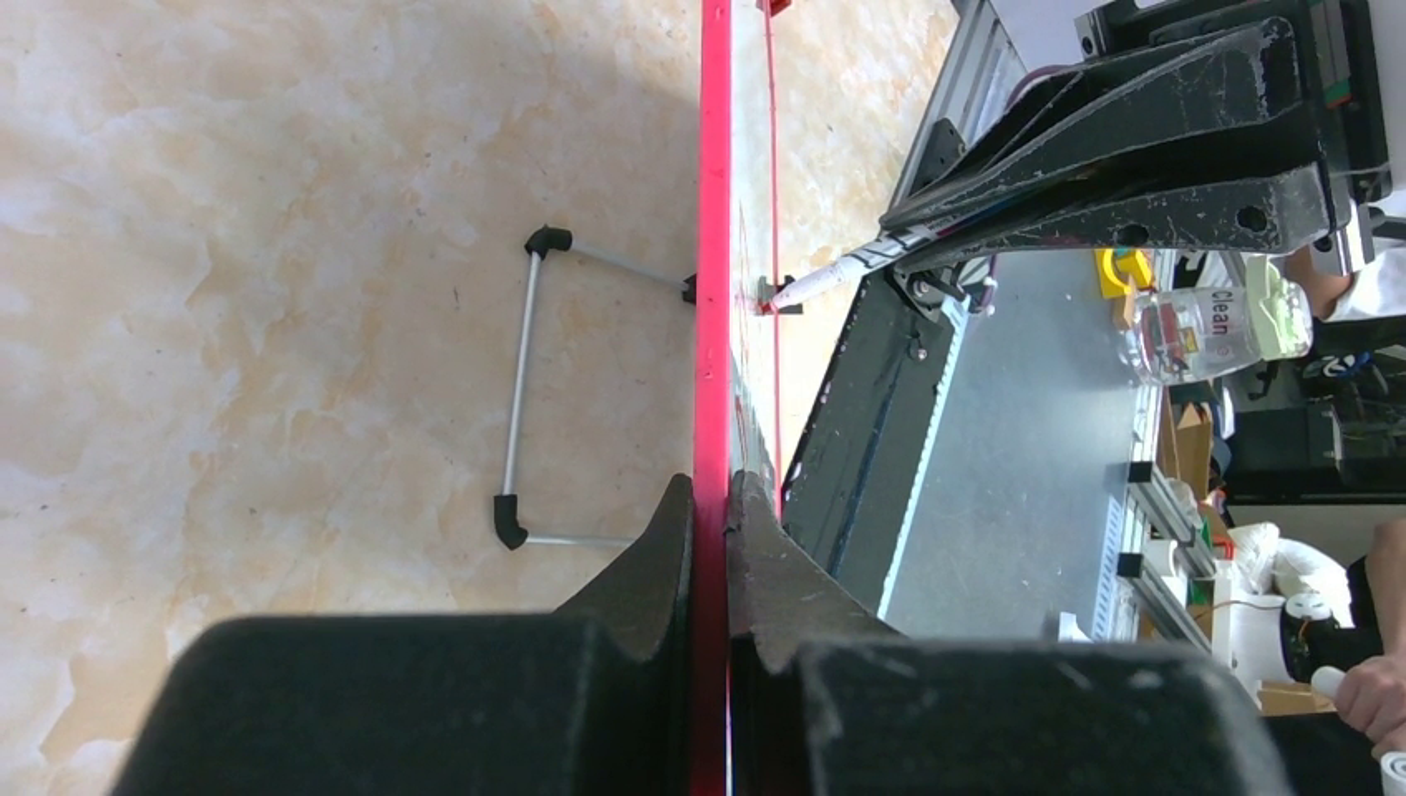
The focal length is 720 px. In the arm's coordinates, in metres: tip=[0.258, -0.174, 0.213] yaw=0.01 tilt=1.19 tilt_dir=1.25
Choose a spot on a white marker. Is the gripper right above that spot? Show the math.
White marker: at (881, 252)
Spot straight below the gripper: (413, 515)
Error right in the image ≈ 0.104 m
Error up in the image ≈ 0.092 m
Image right, in the arm's axes = (cos(yaw), sin(yaw)) = (cos(0.01), sin(0.01)) = (1.000, 0.010)
Image up, in the arm's axes = (-sin(yaw), cos(yaw)) = (-0.010, 1.000)
Move = error right × image right + error up × image up = 0.104 × (1.000, 0.010) + 0.092 × (-0.010, 1.000) = (0.103, 0.093) m
Target = tip + move = (0.258, -0.174) + (0.103, 0.093) = (0.361, -0.081) m
Length of the move = √(0.103² + 0.093²) = 0.139 m
Lined up (within 0.02 m)? 0.139 ≥ 0.02, so no
